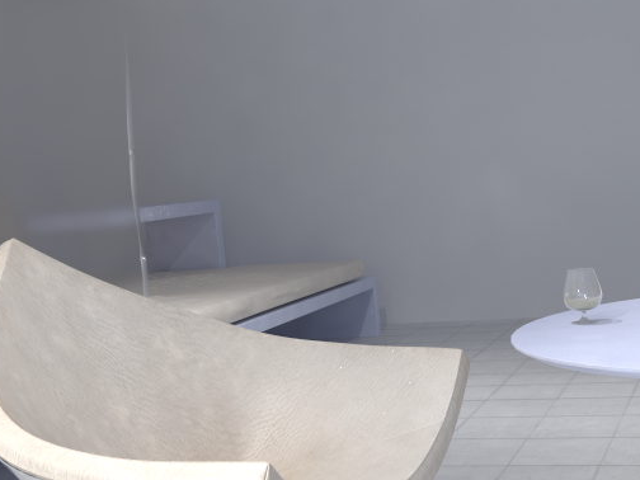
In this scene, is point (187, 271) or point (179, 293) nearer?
point (179, 293)

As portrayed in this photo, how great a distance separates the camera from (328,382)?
222 cm

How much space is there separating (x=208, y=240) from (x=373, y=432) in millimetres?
3871

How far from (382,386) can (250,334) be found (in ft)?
1.00

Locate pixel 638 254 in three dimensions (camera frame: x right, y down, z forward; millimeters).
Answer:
(1595, 73, 5548)

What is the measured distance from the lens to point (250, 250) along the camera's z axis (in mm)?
6324

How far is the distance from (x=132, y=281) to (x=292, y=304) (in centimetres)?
117

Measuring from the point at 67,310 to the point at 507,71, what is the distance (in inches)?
158

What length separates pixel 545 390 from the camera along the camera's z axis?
12.9 ft

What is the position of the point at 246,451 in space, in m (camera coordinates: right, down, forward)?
(-0.14, 0.40, 2.16)

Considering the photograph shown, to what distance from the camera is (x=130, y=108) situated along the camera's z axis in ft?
11.9

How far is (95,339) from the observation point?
2.09m

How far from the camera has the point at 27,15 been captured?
3.69 meters

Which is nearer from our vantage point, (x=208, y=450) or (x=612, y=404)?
(x=208, y=450)

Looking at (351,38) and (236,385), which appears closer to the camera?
(236,385)

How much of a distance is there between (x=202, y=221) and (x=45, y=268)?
3.80m

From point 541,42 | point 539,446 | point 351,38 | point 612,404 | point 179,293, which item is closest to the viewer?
point 539,446

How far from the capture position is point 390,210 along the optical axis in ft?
19.7

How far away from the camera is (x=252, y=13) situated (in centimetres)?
620

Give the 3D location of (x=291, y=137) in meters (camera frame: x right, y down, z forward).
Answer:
(-0.15, -0.56, 6.18)

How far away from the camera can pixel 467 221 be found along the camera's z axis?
5.85 meters

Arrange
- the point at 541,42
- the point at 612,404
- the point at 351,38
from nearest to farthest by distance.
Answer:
1. the point at 612,404
2. the point at 541,42
3. the point at 351,38

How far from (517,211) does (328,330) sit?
1.15 meters
